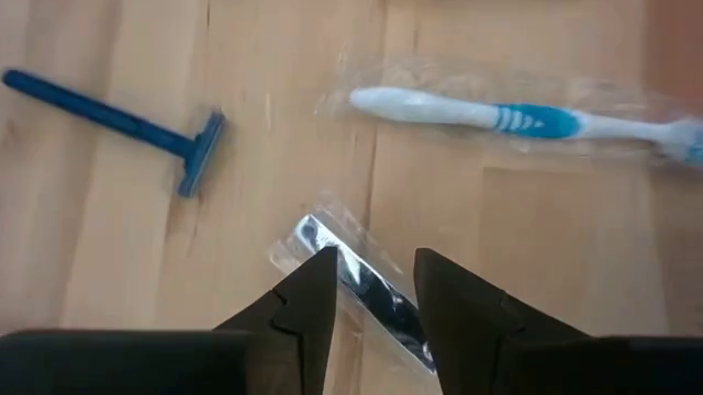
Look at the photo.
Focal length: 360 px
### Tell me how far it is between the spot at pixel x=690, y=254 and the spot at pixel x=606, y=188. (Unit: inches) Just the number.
1.6

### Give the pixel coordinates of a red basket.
red basket not found

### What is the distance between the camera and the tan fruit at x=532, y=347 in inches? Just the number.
can't see any tan fruit

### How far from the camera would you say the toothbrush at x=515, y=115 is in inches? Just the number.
5.8

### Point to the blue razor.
x=122, y=121

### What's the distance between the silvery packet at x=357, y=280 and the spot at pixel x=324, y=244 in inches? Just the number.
0.8

